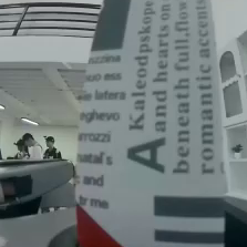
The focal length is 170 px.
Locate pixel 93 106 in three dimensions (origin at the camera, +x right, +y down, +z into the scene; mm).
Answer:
(-12, -7, 71)

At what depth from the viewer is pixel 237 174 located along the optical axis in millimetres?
1032

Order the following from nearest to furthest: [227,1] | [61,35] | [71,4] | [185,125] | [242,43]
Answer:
[185,125] < [242,43] < [227,1] < [61,35] < [71,4]

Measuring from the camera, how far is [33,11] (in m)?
2.620

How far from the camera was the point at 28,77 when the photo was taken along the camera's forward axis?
3.221 metres

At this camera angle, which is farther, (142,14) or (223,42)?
(223,42)

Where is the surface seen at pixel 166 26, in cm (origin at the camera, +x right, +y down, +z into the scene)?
(1.7, -4.3, 6.4)

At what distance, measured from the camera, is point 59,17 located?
8.790 feet

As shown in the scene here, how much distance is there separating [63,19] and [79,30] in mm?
362

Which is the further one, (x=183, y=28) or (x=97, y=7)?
(x=97, y=7)

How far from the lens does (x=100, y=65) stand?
73 millimetres

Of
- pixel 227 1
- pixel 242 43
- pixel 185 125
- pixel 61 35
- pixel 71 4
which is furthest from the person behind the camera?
pixel 71 4

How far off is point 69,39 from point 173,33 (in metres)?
2.828

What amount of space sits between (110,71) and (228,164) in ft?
4.229

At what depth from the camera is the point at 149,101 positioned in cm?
6.2

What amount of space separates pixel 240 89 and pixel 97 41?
1.156 metres

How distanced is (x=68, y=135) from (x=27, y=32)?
4493mm

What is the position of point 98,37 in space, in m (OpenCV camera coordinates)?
(-0.014, -0.041, 0.077)

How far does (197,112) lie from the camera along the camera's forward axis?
5.5cm

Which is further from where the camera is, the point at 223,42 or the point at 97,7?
the point at 97,7

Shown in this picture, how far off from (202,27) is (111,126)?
0.184ft

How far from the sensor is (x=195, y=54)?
0.058 m

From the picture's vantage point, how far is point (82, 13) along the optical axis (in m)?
2.716
